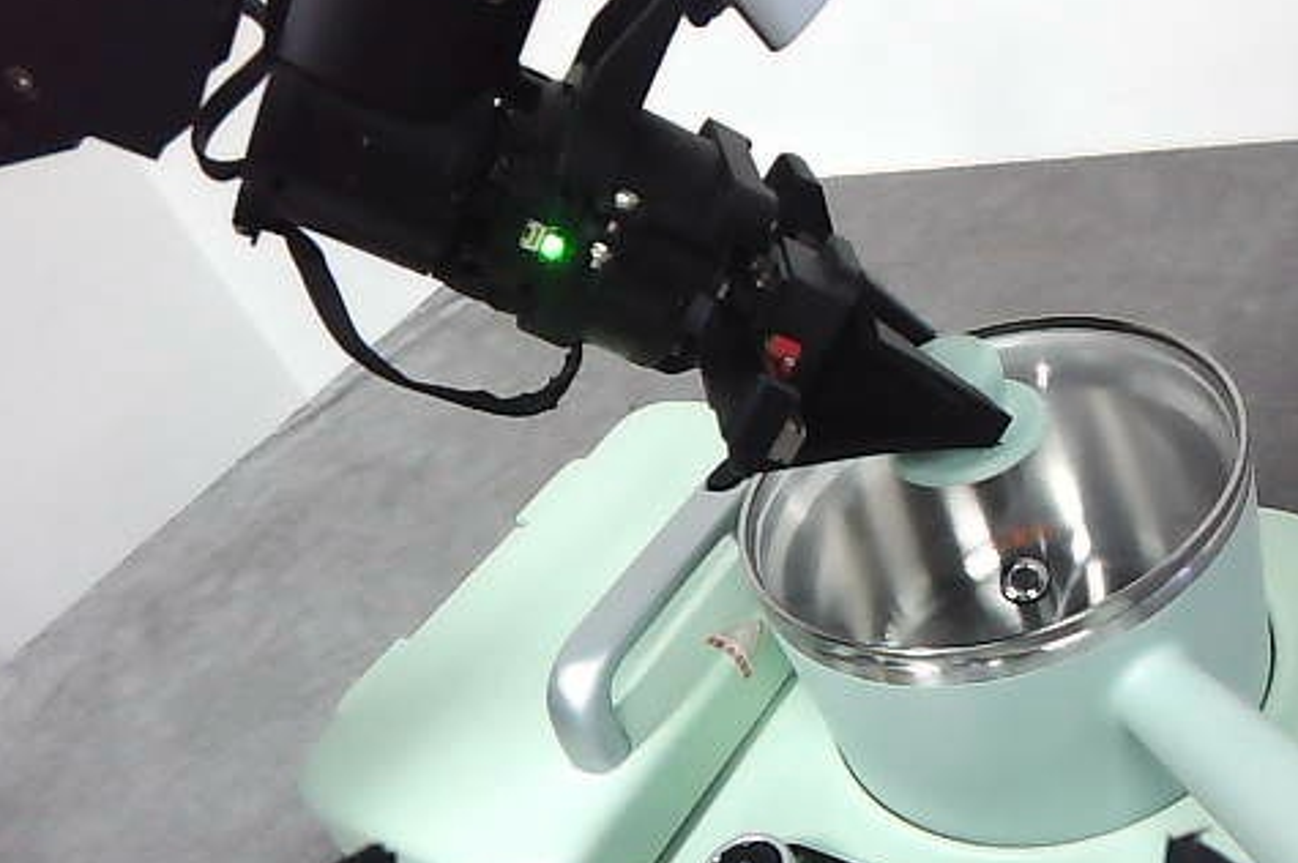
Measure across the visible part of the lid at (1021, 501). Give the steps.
True size ≈ 15.0 cm
Opposite edges: (802, 649), (1217, 369)
Apparent size = √((1217 − 802)² + (649 − 369)²) = 501 px
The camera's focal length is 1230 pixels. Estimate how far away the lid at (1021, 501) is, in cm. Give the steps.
Depth = focal length × true size / apparent size = 1230 × 15.0 / 501 = 36.8 cm
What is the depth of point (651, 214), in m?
0.313
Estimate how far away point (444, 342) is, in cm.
97.0
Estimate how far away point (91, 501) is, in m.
1.446
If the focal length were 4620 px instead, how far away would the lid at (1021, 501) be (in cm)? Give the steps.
Depth = focal length × true size / apparent size = 4620 × 15.0 / 501 = 138.3 cm
